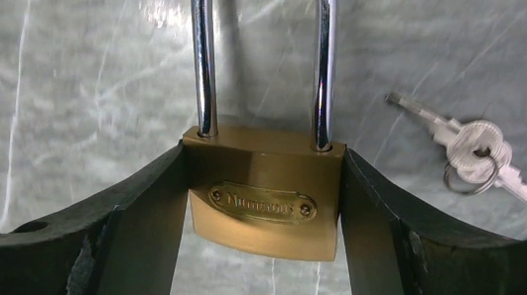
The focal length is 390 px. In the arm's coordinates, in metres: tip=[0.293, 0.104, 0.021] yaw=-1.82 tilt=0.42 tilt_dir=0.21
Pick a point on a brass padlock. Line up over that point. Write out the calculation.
Brass padlock: at (264, 185)
Spot straight below the gripper: (263, 155)
Gap right in the image: about 0.005 m
Gap up in the image: about 0.000 m
Image right, in the arm's axes = (cos(yaw), sin(yaw)) = (cos(-1.82), sin(-1.82)) = (-0.247, -0.969)
Image up, in the arm's axes = (-sin(yaw), cos(yaw)) = (0.969, -0.247)
Move = gap right * image right + gap up * image up = 0.005 * (-0.247, -0.969) + 0.000 * (0.969, -0.247) = (-0.001, -0.005) m
New position = tip + move = (0.293, 0.104) + (-0.001, -0.005) = (0.292, 0.099) m
Distance to move = sqrt((-0.001)^2 + (-0.005)^2) = 0.005 m
Already lined up (within 0.02 m)? 0.005 < 0.02, so yes
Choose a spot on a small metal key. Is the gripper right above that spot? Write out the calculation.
Small metal key: at (478, 152)
Spot straight below the gripper: (263, 155)
Gap right in the image: about 0.079 m
Gap up in the image: about 0.003 m
Image right, in the arm's axes = (cos(yaw), sin(yaw)) = (cos(-1.82), sin(-1.82)) = (-0.247, -0.969)
Image up, in the arm's axes = (-sin(yaw), cos(yaw)) = (0.969, -0.247)
Move = gap right * image right + gap up * image up = 0.079 * (-0.247, -0.969) + 0.003 * (0.969, -0.247) = (-0.017, -0.077) m
New position = tip + move = (0.293, 0.104) + (-0.017, -0.077) = (0.276, 0.027) m
Distance to move = sqrt((-0.017)^2 + (-0.077)^2) = 0.079 m
Lined up (within 0.02 m)? 0.079 >= 0.02, so no
